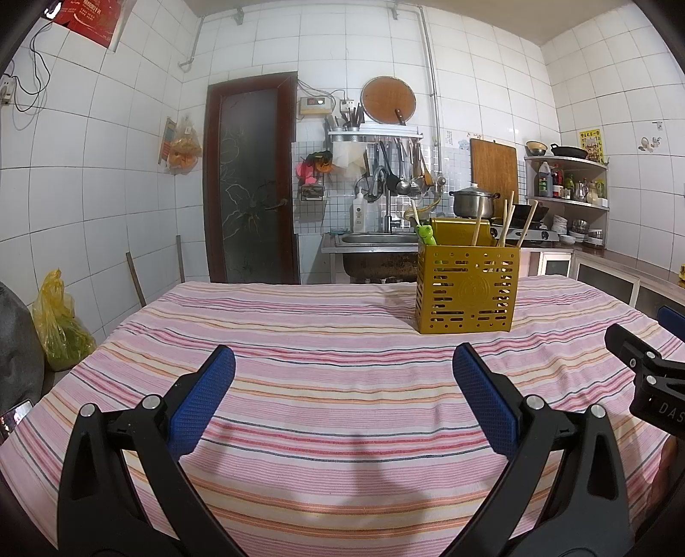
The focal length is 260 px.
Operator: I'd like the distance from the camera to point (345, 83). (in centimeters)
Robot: 143.5 cm
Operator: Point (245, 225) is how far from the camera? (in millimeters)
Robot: 1667 mm
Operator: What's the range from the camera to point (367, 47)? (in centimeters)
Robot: 135.9 cm
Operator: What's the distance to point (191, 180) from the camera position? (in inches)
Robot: 60.8 in
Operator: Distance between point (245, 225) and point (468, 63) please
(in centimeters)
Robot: 210.5 cm
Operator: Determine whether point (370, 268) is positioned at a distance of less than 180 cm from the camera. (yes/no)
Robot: yes
